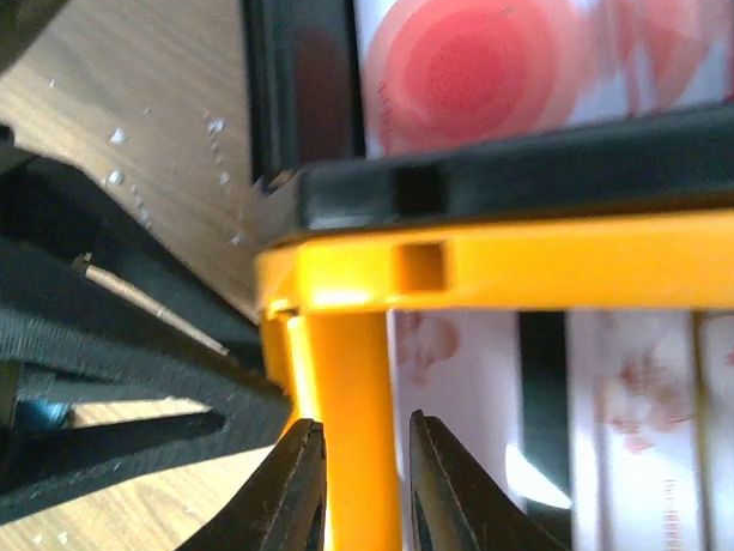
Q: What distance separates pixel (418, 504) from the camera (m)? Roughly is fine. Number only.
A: 0.09
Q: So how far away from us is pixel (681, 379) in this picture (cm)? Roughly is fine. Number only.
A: 11
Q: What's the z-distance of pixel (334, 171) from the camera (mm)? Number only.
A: 61
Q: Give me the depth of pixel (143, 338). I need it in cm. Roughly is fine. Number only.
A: 9
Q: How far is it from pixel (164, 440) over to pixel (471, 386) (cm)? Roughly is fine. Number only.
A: 8
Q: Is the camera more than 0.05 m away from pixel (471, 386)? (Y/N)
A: Y
